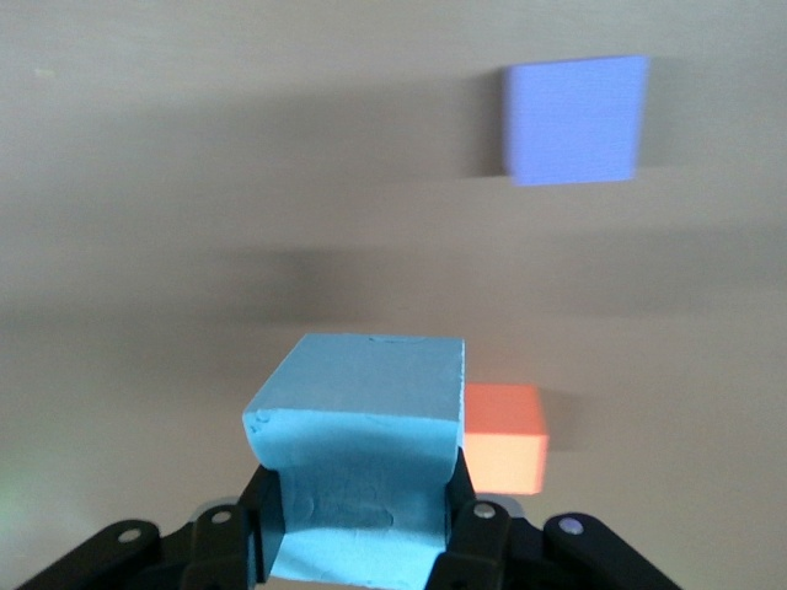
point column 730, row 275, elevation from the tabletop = 0.0 in
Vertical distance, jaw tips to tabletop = 8.2 in
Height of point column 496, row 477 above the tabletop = 2.2 in
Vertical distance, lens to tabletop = 12.8 in
